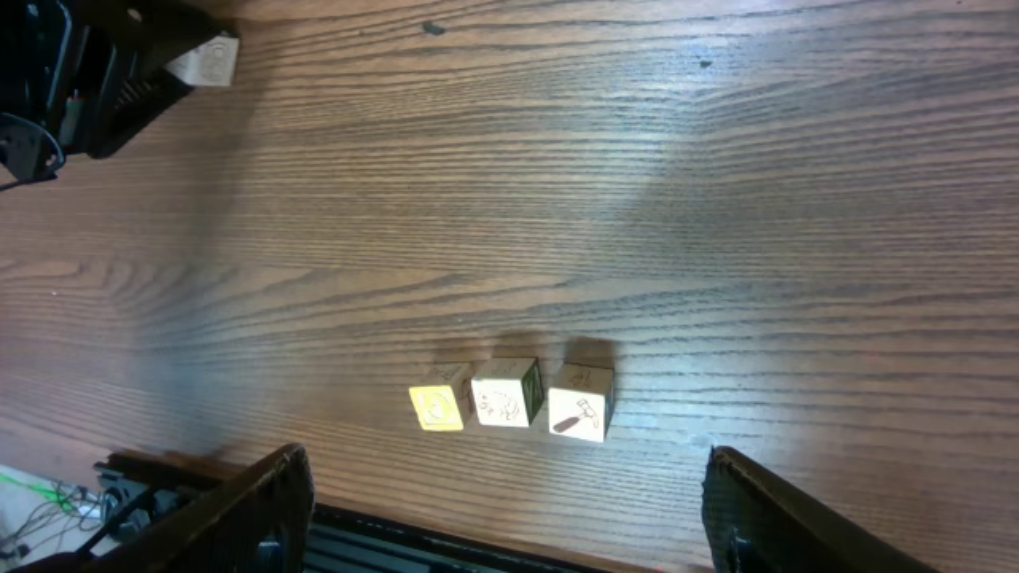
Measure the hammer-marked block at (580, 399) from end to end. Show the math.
Actual span ~ 3.8 cm
Endpoints: (575, 436), (585, 367)
Span in the image = sqrt((585 - 575)**2 + (436 - 367)**2) = 70 px
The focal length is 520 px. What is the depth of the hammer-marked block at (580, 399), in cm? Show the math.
Distance from the camera = focal length * actual span / span in the image = 520 * 3.8 / 70 = 28.2 cm
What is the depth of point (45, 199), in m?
0.43
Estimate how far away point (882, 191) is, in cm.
21.7
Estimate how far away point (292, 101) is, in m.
0.31
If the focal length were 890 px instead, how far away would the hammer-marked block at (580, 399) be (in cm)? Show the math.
Distance from the camera = focal length * actual span / span in the image = 890 * 3.8 / 70 = 48.3 cm
